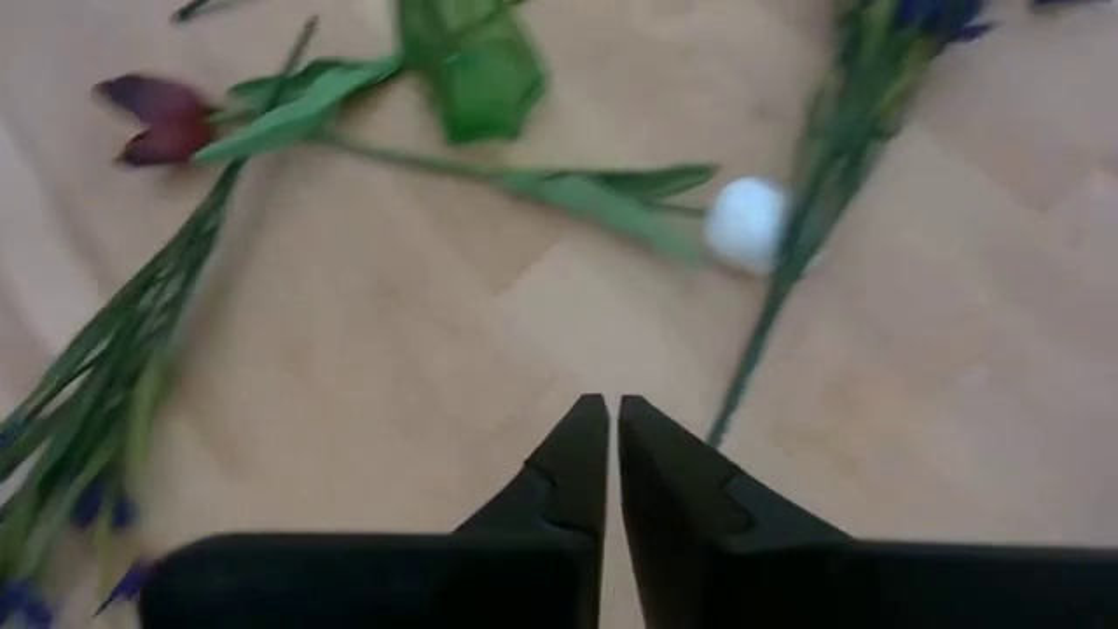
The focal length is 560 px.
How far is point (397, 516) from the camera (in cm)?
23.5
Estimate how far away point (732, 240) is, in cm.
22.1
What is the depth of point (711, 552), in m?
0.058
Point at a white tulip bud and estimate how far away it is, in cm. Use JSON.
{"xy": [750, 222], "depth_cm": 21.7}
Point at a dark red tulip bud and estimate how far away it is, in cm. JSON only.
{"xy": [154, 116], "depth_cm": 28.5}
